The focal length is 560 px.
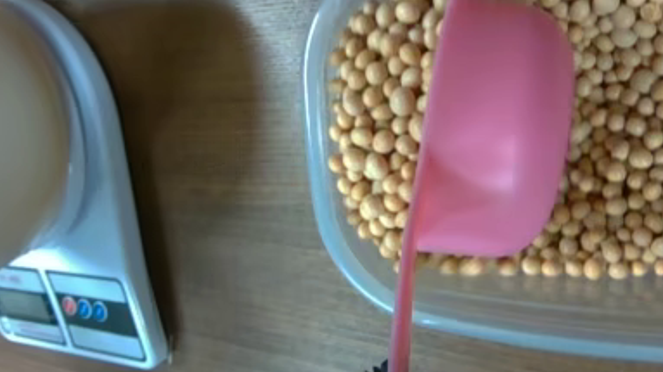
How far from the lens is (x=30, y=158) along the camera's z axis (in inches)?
10.39

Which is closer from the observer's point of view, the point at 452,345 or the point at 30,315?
the point at 452,345

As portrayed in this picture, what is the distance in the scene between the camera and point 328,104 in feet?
0.580

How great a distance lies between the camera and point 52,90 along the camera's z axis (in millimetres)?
283

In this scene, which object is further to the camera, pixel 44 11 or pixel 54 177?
pixel 44 11

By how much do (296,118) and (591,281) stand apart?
15.4 centimetres

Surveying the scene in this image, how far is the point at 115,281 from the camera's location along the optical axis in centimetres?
32.8

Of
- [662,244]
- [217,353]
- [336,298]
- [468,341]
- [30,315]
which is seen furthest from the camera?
[30,315]

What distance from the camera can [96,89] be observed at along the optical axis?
0.306 meters

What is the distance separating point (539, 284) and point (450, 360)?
0.099m

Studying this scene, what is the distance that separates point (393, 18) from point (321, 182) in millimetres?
55

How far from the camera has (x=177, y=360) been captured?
350 mm

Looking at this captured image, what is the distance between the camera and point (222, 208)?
0.304 metres

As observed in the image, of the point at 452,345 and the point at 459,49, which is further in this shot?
the point at 452,345

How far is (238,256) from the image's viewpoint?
30.6 cm

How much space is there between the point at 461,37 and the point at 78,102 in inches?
9.29

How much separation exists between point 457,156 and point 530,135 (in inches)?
0.74

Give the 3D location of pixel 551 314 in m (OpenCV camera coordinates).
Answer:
(0.064, 0.037, 0.155)

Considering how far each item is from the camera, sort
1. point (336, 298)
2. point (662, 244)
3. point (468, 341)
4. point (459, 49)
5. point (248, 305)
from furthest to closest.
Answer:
point (248, 305) → point (336, 298) → point (468, 341) → point (662, 244) → point (459, 49)

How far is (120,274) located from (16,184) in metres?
0.084

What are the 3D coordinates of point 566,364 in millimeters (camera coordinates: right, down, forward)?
(99, 75, 223)

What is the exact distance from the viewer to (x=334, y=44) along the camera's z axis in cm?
17.2

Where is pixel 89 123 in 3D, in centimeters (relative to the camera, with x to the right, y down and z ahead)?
(-12.3, -3.2, 30.6)
